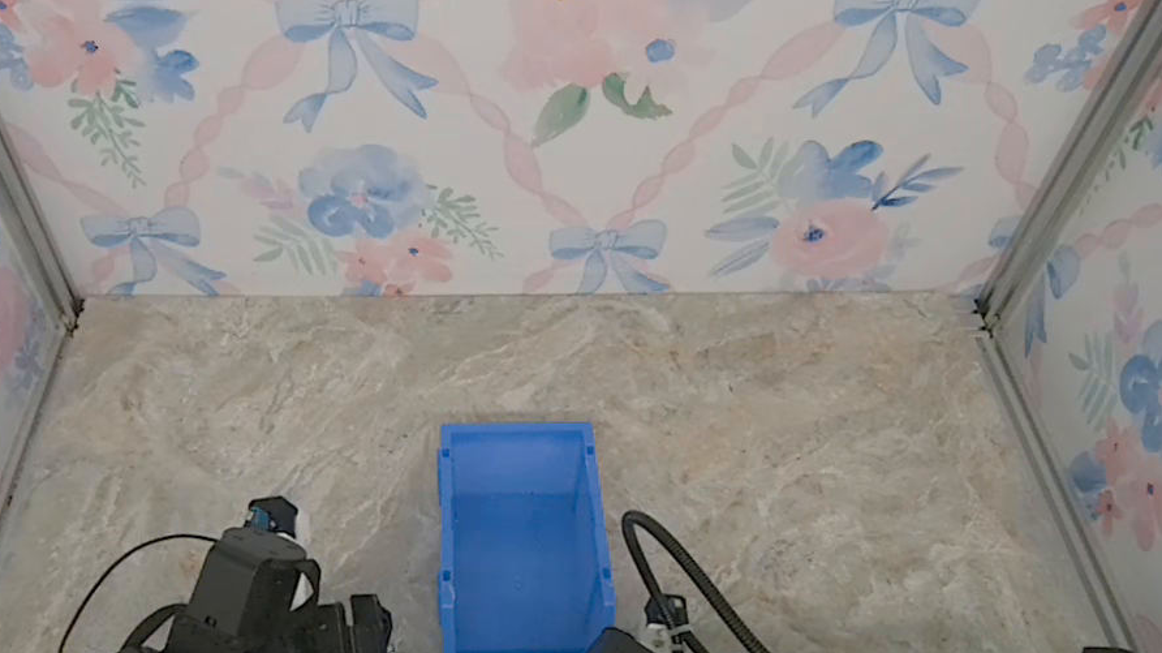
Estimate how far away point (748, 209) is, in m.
1.152
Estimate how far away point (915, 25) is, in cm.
97.5
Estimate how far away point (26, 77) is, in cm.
101.9
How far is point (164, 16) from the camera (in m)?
0.969
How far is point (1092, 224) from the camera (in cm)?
108.0
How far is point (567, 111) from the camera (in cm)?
105.7
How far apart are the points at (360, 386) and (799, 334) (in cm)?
54.1
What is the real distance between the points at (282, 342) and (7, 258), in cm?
33.0
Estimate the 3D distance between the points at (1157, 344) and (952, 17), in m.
0.387
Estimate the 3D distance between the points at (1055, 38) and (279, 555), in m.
0.930
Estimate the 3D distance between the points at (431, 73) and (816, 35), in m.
0.394
